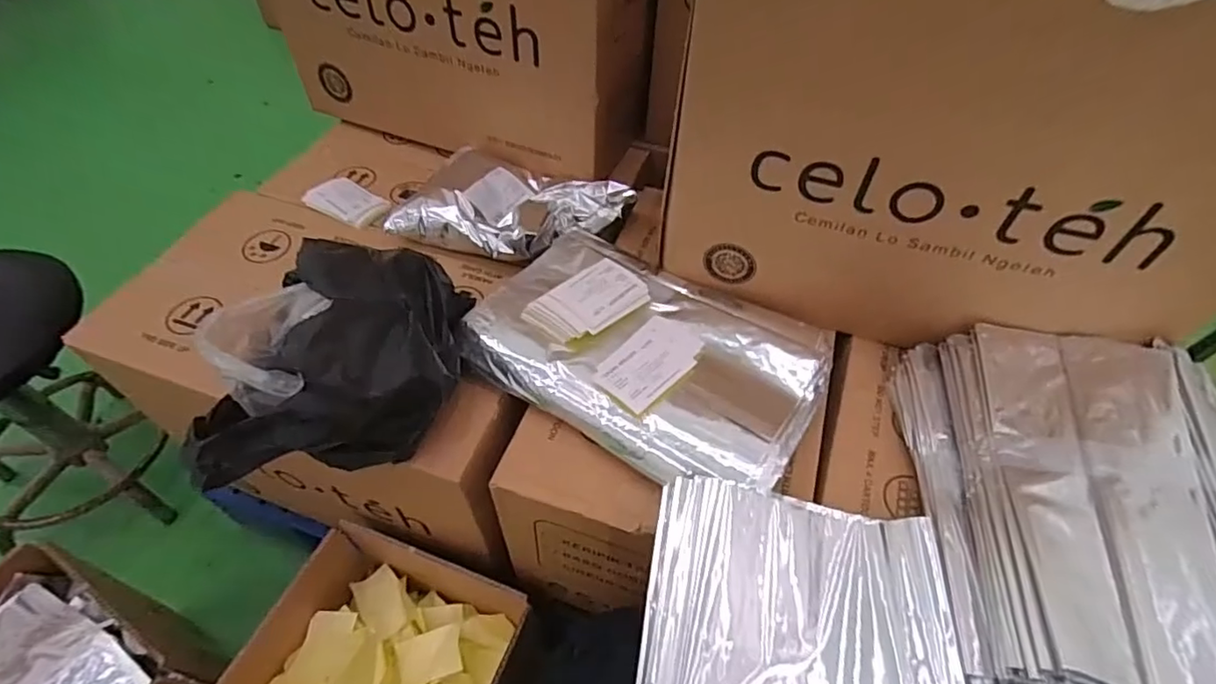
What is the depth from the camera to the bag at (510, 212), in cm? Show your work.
Edges: (383, 228), (634, 191)
Real span parallel to the image plane: about 29.8 cm
Span in pixels = sqrt((634 - 383)^2 + (228 - 191)^2) = 254 px
Focal length: about 580 px
Distance = focal length * real span / span in pixels = 580 * 29.8 / 254 = 68.0 cm
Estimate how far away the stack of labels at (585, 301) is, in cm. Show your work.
Edges: (541, 332), (635, 274)
Real span parallel to the image plane: about 10.6 cm
Span in pixels = sqrt((635 - 541)^2 + (332 - 274)^2) = 110 px
Distance = focal length * real span / span in pixels = 580 * 10.6 / 110 = 55.9 cm
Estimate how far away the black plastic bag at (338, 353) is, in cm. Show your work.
Edges: (359, 245), (206, 491)
Real span parallel to the image plane: about 23.9 cm
Span in pixels = sqrt((359 - 206)^2 + (491 - 245)^2) = 290 px
Distance = focal length * real span / span in pixels = 580 * 23.9 / 290 = 47.8 cm
